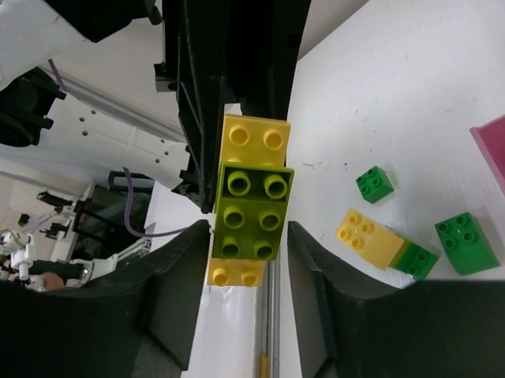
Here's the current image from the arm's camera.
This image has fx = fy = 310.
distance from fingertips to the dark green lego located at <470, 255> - 22.3 centimetres
